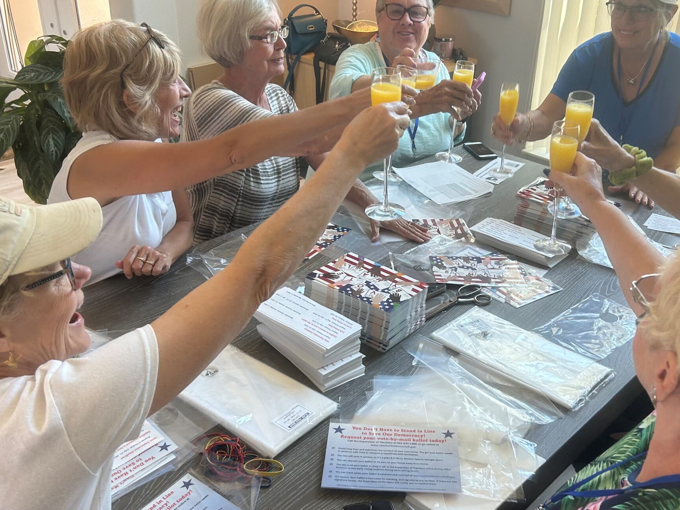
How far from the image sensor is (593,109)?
230 cm

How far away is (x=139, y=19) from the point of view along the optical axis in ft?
13.6

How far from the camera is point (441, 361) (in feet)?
5.04

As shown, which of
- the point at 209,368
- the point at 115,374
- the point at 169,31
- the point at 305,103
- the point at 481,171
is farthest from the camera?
the point at 305,103

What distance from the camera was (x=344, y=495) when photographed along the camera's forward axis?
1197 millimetres

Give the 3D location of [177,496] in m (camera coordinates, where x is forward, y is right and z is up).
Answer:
(1.20, -0.29, -0.44)

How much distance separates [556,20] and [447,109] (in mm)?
2230

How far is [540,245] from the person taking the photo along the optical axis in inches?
78.8

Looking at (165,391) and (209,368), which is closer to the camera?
(165,391)

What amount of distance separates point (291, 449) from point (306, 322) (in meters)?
0.32

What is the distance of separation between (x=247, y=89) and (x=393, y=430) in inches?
60.4

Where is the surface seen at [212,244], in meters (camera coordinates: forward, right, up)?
(2.06, -0.39, 0.03)

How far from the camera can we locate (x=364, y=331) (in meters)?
1.60

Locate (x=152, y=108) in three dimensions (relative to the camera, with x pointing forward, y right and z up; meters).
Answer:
(1.92, -0.53, 0.42)

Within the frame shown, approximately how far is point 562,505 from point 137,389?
73 cm

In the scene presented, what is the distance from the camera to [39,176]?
2.17m

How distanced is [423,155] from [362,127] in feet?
5.21

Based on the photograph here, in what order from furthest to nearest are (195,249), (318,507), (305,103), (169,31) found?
(305,103) → (169,31) → (195,249) → (318,507)

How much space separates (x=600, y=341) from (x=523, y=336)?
197 millimetres

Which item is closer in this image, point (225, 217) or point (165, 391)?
point (165, 391)

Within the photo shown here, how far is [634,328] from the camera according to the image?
1.65 metres

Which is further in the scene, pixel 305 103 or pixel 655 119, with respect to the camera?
pixel 305 103

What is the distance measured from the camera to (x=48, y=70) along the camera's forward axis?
2.19m
